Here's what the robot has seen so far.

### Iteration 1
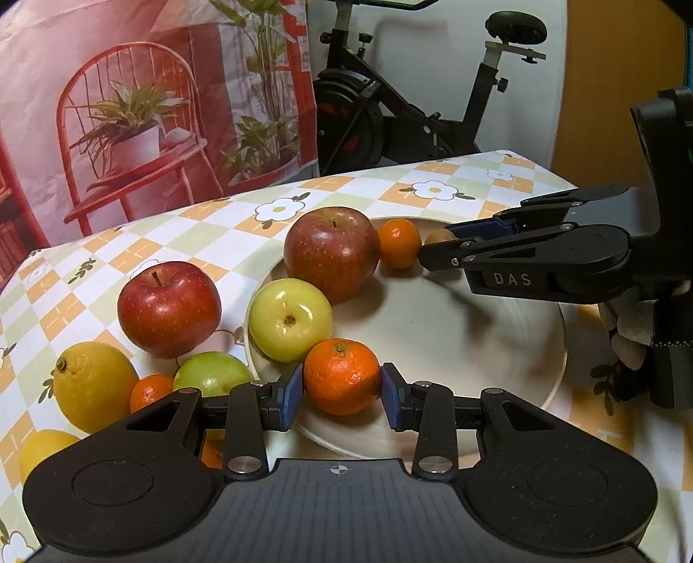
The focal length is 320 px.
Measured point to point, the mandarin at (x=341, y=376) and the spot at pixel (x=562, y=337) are 5 inches apart.
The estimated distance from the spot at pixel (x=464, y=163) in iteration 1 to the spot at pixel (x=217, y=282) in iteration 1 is 15 inches.
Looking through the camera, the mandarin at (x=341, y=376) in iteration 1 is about 5 inches away.

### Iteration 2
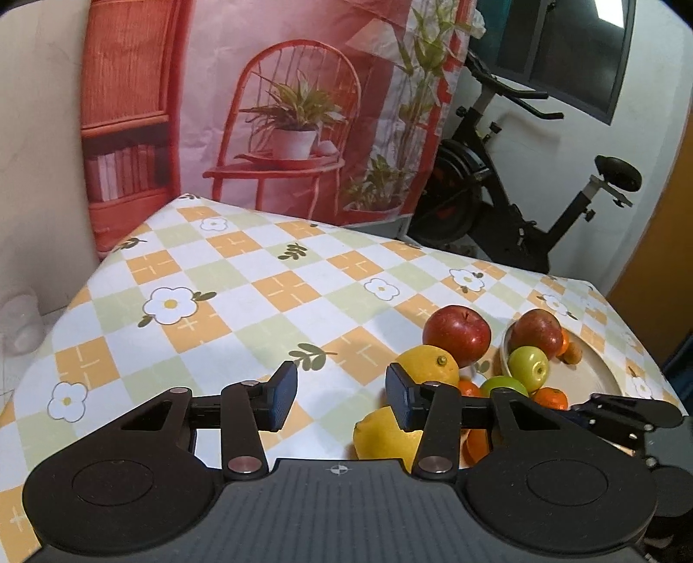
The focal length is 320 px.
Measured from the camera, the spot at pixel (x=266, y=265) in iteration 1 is 11 inches away.
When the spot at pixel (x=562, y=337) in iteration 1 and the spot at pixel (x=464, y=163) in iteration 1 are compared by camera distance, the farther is the spot at pixel (x=464, y=163) in iteration 1.
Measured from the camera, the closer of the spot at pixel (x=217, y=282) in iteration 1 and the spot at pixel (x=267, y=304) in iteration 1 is the spot at pixel (x=267, y=304) in iteration 1.
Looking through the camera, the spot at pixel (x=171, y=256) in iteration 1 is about 12 inches away.
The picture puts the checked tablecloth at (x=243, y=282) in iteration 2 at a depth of 13 inches.
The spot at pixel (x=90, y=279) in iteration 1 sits 11 inches from the camera.
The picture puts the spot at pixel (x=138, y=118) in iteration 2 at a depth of 19 inches.
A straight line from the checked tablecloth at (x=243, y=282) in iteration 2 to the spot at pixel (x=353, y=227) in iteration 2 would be 35 inches long.
